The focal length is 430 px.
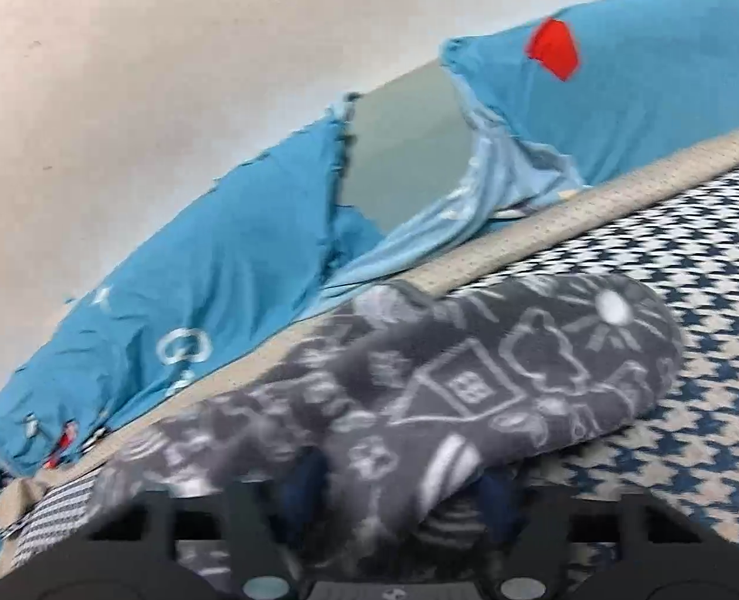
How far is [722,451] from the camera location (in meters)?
0.152

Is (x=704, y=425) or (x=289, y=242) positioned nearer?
(x=704, y=425)

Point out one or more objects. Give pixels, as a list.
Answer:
- grey doodle-print fleece garment [449, 385]

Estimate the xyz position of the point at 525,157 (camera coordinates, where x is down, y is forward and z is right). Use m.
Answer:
(-0.122, 0.337, 0.127)

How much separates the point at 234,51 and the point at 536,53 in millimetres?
297

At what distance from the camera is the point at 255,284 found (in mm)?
420

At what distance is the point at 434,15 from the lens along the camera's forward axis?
14.66 inches

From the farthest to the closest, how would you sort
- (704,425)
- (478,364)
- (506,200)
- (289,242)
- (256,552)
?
(289,242), (506,200), (704,425), (478,364), (256,552)

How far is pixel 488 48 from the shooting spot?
13.13 inches

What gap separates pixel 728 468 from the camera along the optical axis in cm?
14.4

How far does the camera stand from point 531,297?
0.513ft

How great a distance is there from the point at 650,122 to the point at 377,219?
271mm

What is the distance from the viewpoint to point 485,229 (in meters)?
0.361

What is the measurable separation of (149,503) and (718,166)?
1.460 ft

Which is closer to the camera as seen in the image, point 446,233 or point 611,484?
point 611,484

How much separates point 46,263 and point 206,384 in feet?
1.151

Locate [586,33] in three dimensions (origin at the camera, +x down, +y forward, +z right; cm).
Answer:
(-24.9, 30.6, 18.7)

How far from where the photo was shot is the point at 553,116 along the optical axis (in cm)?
33.1
